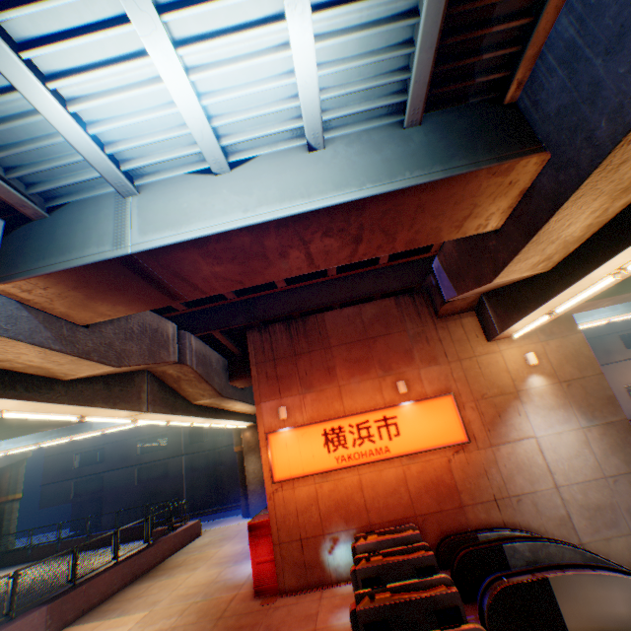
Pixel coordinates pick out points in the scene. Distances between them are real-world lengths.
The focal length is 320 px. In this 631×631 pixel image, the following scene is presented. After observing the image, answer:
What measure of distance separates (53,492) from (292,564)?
40143mm

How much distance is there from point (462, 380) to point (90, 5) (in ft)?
41.1

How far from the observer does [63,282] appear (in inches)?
227

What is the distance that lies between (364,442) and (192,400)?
8.20m

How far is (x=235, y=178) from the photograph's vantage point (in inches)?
225

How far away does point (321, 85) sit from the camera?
16.5 feet

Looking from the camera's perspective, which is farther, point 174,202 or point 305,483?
point 305,483

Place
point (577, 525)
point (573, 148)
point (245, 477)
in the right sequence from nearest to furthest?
point (573, 148) → point (577, 525) → point (245, 477)

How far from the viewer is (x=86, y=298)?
21.0ft

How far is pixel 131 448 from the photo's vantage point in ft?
119

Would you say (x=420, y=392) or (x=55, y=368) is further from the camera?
(x=420, y=392)

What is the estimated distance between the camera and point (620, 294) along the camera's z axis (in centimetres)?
1522

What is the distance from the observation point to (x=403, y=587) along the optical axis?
6.19 metres

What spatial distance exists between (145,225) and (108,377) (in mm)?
6379

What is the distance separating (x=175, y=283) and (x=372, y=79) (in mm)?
5142

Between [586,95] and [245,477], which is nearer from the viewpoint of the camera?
[586,95]

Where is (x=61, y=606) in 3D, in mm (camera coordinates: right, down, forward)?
(-8600, 9869, 10688)

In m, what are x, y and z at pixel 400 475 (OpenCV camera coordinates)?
(2.84, 5.34, 10.52)

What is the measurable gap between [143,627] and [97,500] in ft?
128

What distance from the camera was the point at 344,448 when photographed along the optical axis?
10.8 metres

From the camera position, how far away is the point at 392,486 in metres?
10.4

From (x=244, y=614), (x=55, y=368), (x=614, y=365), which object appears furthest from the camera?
(x=614, y=365)

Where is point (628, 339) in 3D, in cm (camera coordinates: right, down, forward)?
(3432, 265, 3459)
